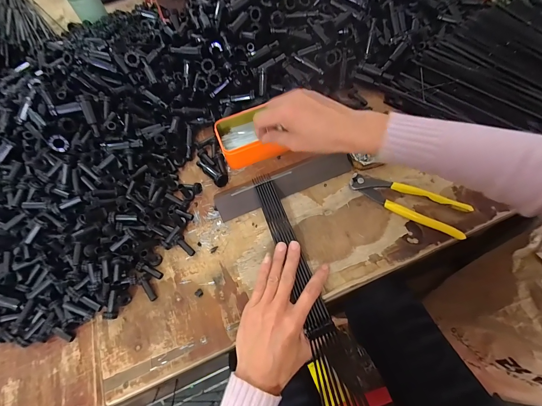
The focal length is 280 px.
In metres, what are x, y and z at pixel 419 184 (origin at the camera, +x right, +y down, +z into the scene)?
(0.227, -0.028, 0.429)

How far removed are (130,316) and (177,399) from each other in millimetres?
771

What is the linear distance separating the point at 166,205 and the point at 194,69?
25.7 cm

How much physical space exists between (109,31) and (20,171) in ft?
1.09

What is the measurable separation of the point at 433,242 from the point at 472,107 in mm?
231

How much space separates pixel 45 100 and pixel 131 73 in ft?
0.47

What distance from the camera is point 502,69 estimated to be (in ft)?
1.43

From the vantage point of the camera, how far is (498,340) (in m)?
0.56

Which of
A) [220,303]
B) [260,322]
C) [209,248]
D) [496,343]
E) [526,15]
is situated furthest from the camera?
[496,343]

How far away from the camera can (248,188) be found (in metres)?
0.43

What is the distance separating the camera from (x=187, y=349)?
0.36 meters

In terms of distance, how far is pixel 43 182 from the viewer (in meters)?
0.40

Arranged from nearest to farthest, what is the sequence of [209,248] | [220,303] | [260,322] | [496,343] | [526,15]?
[260,322], [220,303], [209,248], [526,15], [496,343]

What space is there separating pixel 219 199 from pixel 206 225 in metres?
0.05

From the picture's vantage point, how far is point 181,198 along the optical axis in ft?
1.52

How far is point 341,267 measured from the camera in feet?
1.27

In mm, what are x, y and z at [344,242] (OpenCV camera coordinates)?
(105, 57, 402)

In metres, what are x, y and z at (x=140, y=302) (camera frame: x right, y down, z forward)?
(-0.181, 0.139, 0.391)

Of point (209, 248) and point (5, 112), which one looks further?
point (5, 112)

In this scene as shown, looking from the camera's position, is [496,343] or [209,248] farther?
[496,343]

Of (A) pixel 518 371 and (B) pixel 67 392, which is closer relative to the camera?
(B) pixel 67 392

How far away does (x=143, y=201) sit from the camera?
16.87 inches

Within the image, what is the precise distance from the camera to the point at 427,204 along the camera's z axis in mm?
414
